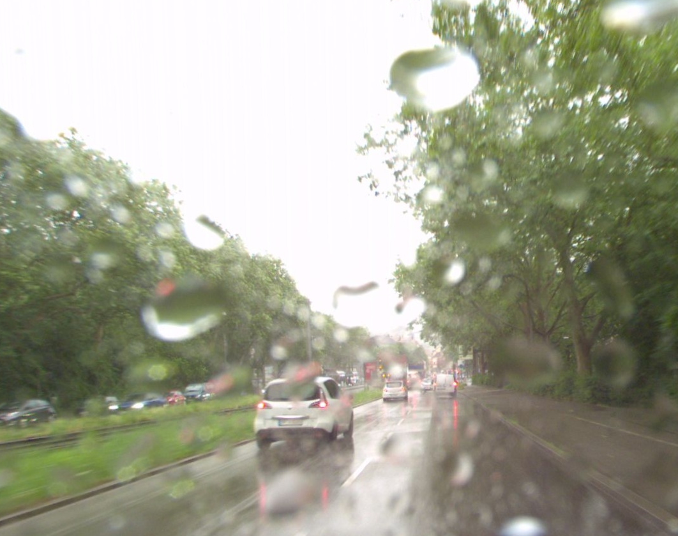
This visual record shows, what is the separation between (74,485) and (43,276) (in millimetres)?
44134

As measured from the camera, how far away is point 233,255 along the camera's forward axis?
7437 centimetres

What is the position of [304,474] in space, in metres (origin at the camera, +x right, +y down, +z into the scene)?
(-0.70, 4.37, 13.00)

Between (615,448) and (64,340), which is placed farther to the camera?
(64,340)

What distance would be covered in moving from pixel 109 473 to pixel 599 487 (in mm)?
7411

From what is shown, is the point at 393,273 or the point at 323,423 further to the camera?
the point at 393,273

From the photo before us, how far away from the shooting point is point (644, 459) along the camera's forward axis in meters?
9.12

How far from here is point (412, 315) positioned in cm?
4771

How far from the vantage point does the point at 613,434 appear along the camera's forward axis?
43.4 feet

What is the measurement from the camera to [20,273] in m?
37.7

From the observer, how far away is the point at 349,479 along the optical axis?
30.6ft

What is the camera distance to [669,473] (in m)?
7.71

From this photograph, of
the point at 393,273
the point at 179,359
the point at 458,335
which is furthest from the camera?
the point at 179,359

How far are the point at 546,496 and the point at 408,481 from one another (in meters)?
2.31

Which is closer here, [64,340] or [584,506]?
[584,506]

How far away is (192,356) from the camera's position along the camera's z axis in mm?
71909

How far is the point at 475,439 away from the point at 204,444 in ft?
218

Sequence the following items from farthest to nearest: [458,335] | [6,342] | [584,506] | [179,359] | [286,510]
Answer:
[179,359], [458,335], [6,342], [286,510], [584,506]

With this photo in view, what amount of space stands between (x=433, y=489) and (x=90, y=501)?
4773 mm

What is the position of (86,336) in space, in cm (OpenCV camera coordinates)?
(-1917, 563, 5196)

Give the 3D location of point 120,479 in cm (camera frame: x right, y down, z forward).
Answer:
(-336, 331, 998)

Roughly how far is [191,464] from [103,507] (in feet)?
8.59

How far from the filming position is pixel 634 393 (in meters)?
28.4
